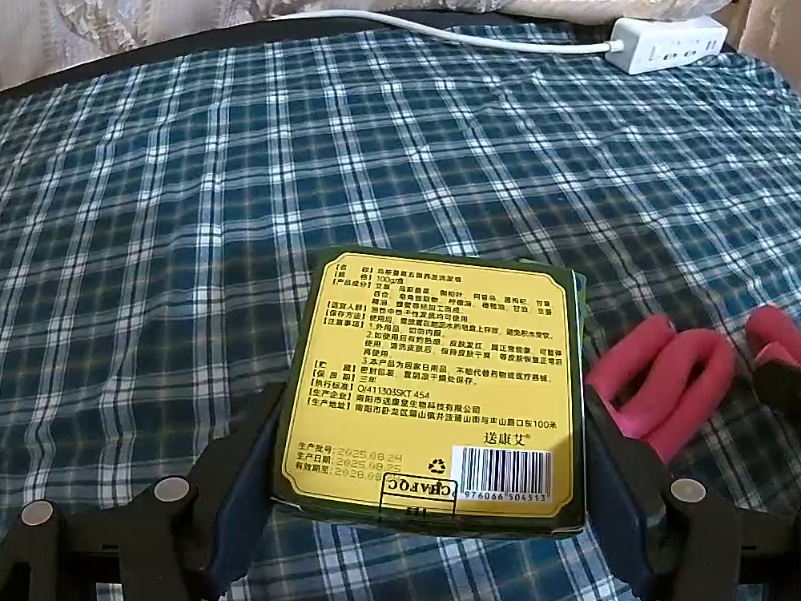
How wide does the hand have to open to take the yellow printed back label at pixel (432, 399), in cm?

~5.9 cm

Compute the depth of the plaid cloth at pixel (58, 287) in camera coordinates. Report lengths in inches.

~7.4 in

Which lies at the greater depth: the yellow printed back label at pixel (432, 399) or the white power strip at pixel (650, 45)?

the white power strip

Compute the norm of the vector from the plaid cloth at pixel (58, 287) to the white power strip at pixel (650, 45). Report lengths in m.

~0.458 m

